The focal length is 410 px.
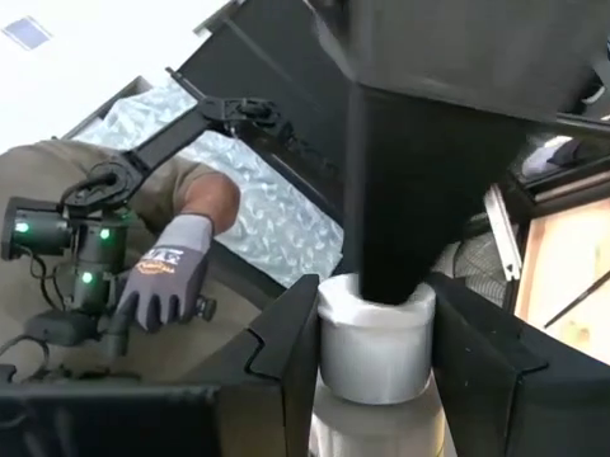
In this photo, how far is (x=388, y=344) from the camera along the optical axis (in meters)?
0.082

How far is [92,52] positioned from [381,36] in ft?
11.244

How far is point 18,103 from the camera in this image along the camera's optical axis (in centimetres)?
264.0

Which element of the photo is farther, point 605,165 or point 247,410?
point 605,165

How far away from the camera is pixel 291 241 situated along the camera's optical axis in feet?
8.567

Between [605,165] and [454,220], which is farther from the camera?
[605,165]

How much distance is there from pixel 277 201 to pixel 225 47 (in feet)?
3.833

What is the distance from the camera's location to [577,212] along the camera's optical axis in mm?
541

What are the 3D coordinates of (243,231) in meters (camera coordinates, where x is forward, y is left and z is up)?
(2.386, 0.342, -0.018)

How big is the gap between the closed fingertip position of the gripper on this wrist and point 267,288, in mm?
2226

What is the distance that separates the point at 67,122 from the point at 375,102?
10.243 feet

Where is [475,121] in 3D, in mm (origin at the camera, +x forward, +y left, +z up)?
(57, -25, 15)

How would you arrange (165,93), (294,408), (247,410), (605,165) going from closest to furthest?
1. (247,410)
2. (294,408)
3. (605,165)
4. (165,93)

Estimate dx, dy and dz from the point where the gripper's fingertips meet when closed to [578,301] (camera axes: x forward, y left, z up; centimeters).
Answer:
(34.5, -30.0, -6.7)

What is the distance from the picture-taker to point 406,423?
84 millimetres

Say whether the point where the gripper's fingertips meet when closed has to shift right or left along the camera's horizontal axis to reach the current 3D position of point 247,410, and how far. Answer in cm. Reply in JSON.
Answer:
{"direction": "left", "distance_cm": 2.6}

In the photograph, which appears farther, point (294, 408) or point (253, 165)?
point (253, 165)

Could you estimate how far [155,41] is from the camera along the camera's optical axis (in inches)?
123.87

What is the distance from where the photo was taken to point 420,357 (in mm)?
85

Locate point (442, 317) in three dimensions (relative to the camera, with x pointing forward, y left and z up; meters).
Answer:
(0.091, -0.031, -0.020)

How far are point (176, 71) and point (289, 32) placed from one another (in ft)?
2.971

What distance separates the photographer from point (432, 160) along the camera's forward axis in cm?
6.0

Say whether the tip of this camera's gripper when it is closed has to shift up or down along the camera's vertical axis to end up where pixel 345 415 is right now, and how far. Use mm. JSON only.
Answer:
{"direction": "down", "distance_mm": 21}

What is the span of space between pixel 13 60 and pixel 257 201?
1.753m

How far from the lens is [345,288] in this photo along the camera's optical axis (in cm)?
9.2

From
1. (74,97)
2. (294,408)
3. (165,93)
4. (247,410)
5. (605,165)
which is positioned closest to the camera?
(247,410)
